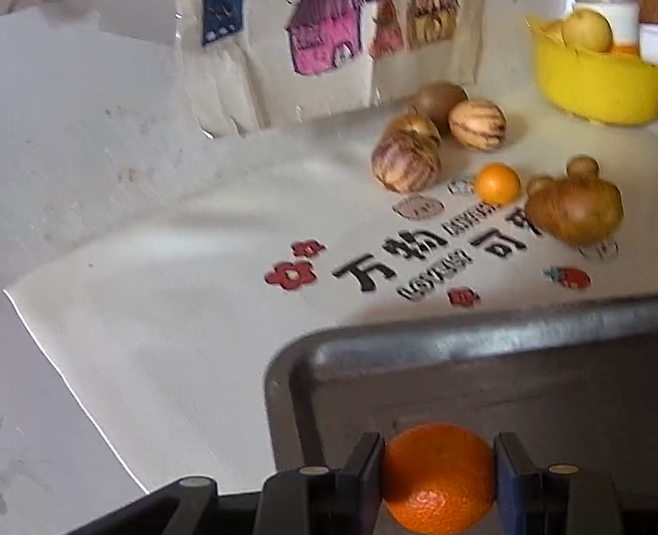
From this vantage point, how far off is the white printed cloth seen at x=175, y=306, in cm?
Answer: 31.8cm
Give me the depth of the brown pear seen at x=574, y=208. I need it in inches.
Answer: 13.4in
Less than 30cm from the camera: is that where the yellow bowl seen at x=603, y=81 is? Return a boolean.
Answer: false
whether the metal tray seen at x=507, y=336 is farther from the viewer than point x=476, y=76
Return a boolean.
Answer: false
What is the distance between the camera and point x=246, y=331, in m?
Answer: 0.301m
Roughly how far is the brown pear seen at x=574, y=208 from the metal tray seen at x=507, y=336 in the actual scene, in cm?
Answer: 12.5cm
